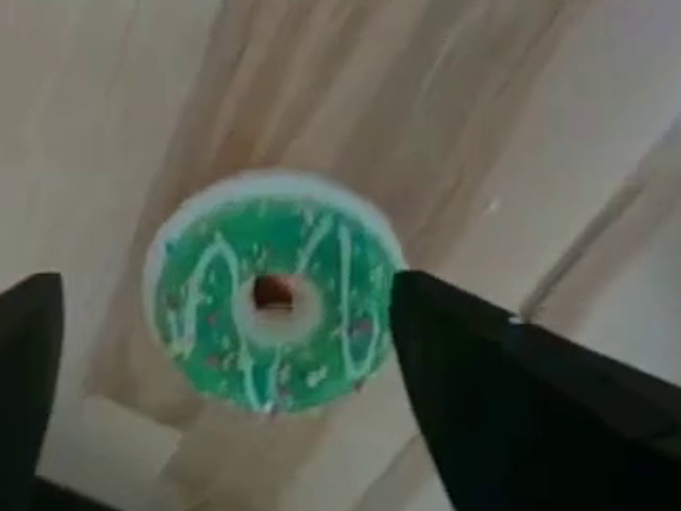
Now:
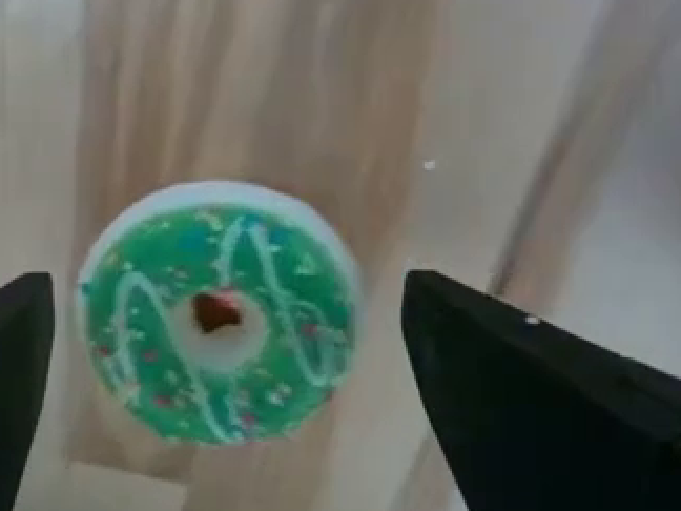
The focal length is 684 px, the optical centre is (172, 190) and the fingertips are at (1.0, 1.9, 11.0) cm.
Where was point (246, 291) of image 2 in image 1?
[316, 282]
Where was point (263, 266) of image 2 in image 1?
[342, 264]
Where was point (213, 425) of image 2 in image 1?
[250, 391]
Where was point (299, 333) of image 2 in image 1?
[351, 329]
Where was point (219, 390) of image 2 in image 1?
[263, 361]
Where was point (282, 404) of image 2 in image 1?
[315, 386]
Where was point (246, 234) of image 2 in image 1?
[335, 233]
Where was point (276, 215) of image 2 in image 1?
[361, 221]
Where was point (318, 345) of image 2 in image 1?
[368, 343]
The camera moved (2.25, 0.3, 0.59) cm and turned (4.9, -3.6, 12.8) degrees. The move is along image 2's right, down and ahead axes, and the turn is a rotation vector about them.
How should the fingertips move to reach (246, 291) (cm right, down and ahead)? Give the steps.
Match in image 1: (316, 282)
Lens distortion: small
Without the rotation = (316, 282) rotated by (-4.9, 3.6, -12.8) degrees = (388, 304)
Disparity in x = 388 - 246 = 142 px
Pixels from centre = 388 - 172 = 216 px
Depth = (focal length * move right - pixels from centre * move ahead) / disparity = (684 * 2.25 - 216 * 0.59) / 142 = (1539 - 127.44) / 142 = 1411.56 / 142 = 9.9 cm
Right of the camera = (x - centre x) * depth / focal length = (246 - 172) * 9.9 / 684 = 1.1 cm
Down from the camera = (y - centre y) * depth / focal length = (291 - 190) * 9.9 / 684 = 1.5 cm
From the fingertips = (right, down, depth) - fingertips = (1.1, 1.5, 9.9) - (1.0, 1.9, 11.0) = (0.1, -0.4, -1.1) cm
Between the fingers? yes
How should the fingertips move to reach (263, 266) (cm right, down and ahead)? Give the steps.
Match in image 1: (342, 264)
Lens distortion: small
Without the rotation = (342, 264) rotated by (-4.9, 3.6, -12.8) degrees = (409, 280)
Disparity in x = 409 - 263 = 146 px
Pixels from centre = 409 - 172 = 237 px
Depth = (focal length * move right - pixels from centre * move ahead) / disparity = (684 * 2.25 - 237 * 0.59) / 146 = (1539 - 139.83) / 146 = 1399.17 / 146 = 9.6 cm
Right of the camera = (x - centre x) * depth / focal length = (263 - 172) * 9.6 / 684 = 1.3 cm
Down from the camera = (y - centre y) * depth / focal length = (266 - 190) * 9.6 / 684 = 1.1 cm
From the fingertips = (right, down, depth) - fingertips = (1.3, 1.1, 9.6) - (1.0, 1.9, 11.0) = (0.3, -0.8, -1.4) cm
Between the fingers? maybe
